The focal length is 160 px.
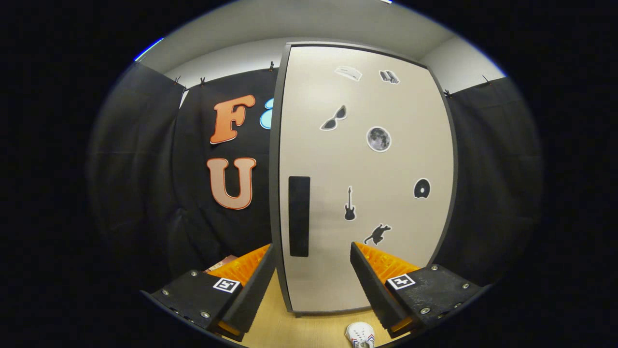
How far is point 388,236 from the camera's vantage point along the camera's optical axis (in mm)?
243

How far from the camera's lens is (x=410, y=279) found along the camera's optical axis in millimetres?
61

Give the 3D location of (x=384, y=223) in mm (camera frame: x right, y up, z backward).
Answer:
(120, -84, -241)

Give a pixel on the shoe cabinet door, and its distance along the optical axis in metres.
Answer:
(367, 183), 0.235 metres

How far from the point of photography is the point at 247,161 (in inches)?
30.98

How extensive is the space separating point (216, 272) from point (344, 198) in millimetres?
202

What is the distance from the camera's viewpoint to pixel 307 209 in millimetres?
239

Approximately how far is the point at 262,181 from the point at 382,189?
0.669m

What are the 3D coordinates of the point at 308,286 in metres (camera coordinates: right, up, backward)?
(-0.011, -0.250, -0.256)

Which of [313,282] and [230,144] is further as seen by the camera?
[230,144]

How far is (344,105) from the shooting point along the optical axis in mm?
224

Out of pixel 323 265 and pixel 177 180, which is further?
pixel 177 180

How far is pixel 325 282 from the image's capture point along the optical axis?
254mm

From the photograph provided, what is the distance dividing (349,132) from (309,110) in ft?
0.244

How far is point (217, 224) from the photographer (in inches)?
33.24

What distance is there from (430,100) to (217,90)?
3.942ft

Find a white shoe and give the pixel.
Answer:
(360, 335)

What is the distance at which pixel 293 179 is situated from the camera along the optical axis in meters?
0.234

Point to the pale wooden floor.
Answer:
(299, 328)
